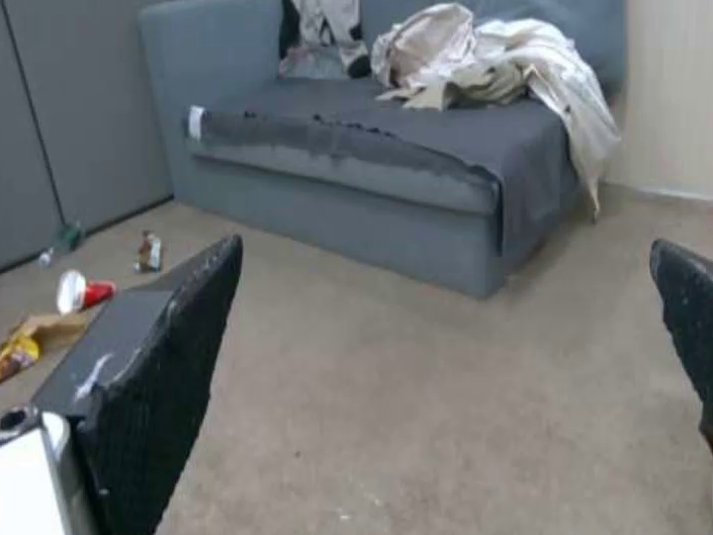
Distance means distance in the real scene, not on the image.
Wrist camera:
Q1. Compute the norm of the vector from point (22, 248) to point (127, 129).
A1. 1.5 feet

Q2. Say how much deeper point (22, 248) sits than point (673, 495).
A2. 3.3 feet

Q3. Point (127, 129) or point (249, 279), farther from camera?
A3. Point (127, 129)

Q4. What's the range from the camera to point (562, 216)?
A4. 4.8 feet

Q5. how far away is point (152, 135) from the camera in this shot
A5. 6.3 feet

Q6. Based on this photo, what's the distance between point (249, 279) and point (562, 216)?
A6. 3.0 feet

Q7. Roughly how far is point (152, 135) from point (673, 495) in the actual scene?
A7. 6.1 feet

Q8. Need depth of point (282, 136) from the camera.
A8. 4.7 feet

